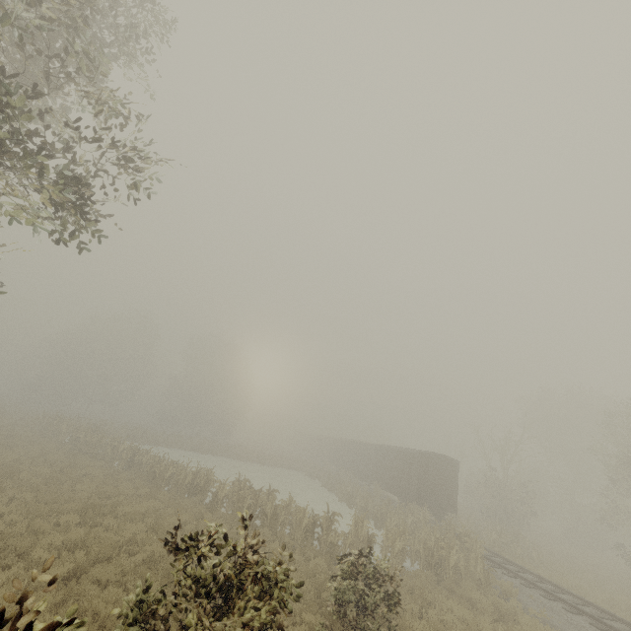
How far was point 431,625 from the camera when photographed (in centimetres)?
897

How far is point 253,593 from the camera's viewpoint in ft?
16.8

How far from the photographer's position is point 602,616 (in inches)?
488

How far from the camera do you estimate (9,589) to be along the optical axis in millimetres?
6910

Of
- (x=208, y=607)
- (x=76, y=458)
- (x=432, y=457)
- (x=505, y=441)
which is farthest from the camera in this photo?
(x=505, y=441)

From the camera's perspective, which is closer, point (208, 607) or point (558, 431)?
point (208, 607)

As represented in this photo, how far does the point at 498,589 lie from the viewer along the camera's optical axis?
13734mm

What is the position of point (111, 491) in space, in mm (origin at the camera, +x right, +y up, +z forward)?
(-9518, -8228, 14750)

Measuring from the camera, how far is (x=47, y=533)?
9.78m

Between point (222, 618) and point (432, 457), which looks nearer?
point (222, 618)

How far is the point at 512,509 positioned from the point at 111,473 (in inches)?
1227

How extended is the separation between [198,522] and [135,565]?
16.2ft

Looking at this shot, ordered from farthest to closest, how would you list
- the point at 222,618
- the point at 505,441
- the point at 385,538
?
the point at 505,441 → the point at 385,538 → the point at 222,618

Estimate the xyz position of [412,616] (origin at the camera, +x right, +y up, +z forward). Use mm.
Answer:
(3023, -9375, 9820)

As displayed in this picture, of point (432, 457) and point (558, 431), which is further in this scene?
point (558, 431)

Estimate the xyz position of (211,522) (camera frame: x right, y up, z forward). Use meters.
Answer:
(-4.53, -8.99, 13.73)

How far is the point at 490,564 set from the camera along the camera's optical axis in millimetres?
16203
